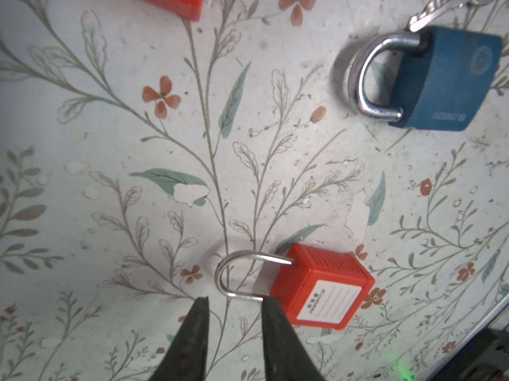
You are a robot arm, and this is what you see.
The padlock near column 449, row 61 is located 130 millimetres from the end effector's fingertips.
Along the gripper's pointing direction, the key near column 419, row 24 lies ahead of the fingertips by 49 millimetres.
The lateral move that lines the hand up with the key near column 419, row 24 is 80 millimetres to the right.
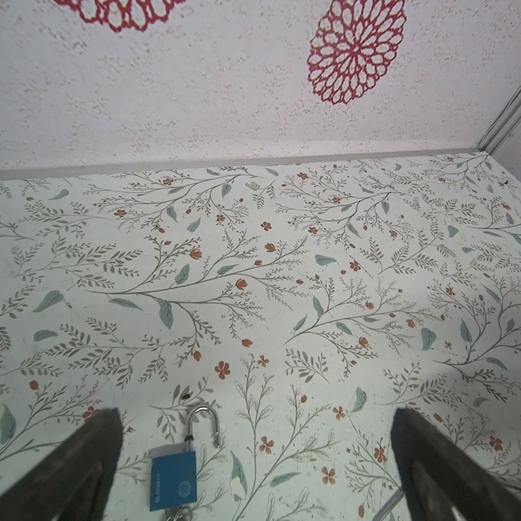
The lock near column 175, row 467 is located 204 millimetres from the end effector's fingertips.
